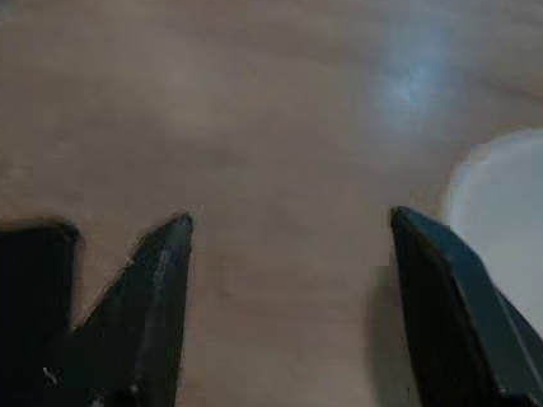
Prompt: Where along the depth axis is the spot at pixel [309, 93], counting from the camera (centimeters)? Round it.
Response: 28 centimeters

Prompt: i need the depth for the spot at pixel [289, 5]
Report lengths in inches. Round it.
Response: 14 inches

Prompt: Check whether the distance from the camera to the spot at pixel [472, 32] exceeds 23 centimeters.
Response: Yes

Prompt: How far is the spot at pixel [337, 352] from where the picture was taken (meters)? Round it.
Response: 0.18 meters

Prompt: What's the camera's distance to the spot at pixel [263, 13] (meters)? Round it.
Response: 0.34 meters

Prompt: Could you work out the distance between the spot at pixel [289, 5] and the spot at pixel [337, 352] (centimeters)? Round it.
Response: 25 centimeters

